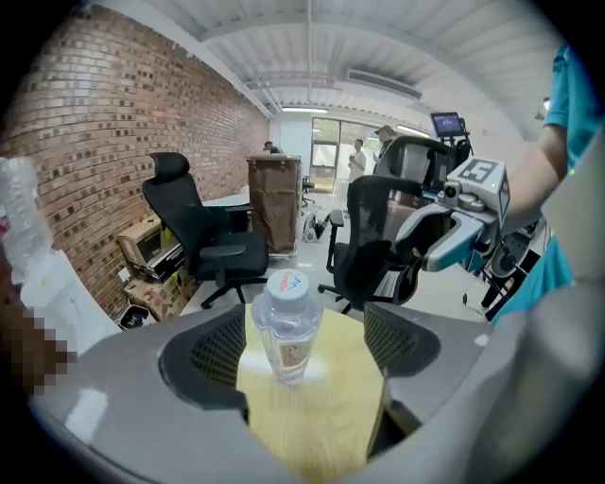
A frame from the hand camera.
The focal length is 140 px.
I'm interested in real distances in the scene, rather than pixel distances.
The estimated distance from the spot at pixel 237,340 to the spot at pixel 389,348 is 8.2 centimeters.
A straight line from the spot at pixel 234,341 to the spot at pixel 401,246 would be 21.3 centimeters long.
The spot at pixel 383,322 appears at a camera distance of 6.2 centimeters.
